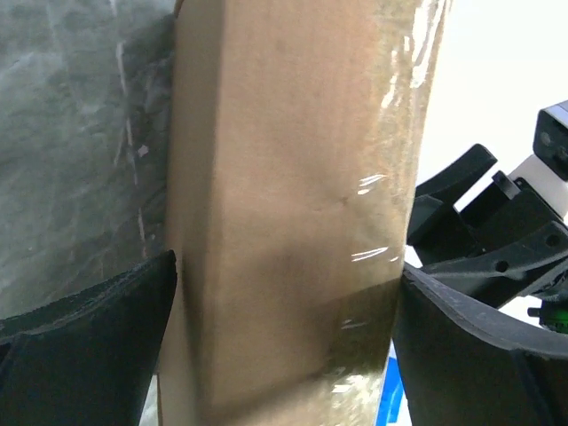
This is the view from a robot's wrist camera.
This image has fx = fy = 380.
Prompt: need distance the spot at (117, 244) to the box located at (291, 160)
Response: 0.181 meters

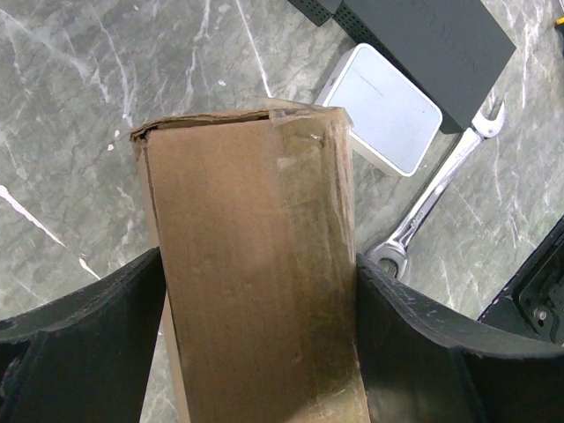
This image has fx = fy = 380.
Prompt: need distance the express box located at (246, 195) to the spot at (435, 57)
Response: 0.286 meters

